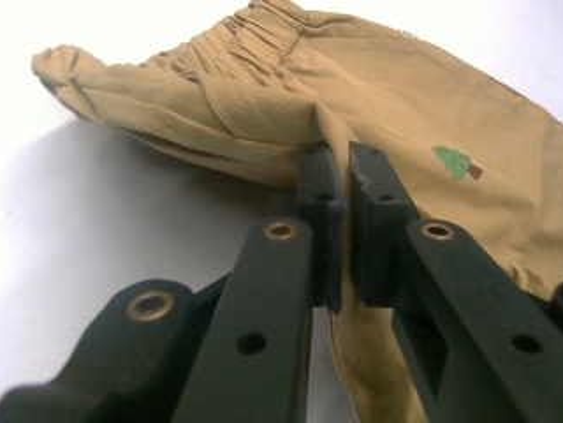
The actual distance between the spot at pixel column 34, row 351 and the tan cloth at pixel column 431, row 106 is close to 249 mm.
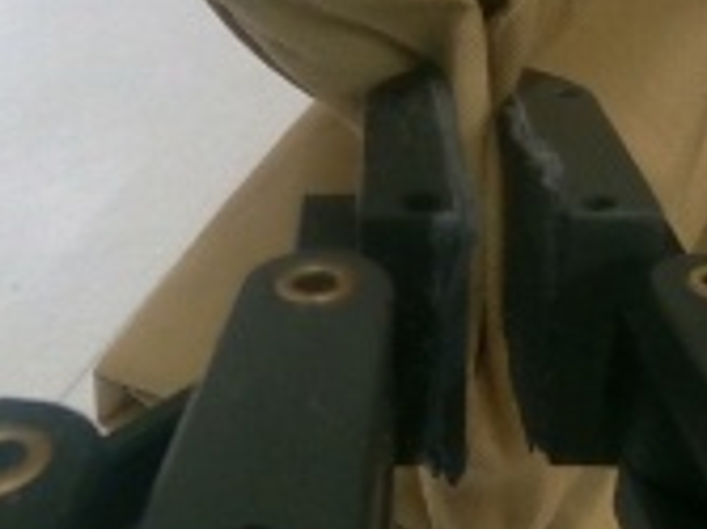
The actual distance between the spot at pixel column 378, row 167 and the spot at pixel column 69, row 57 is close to 146 mm.
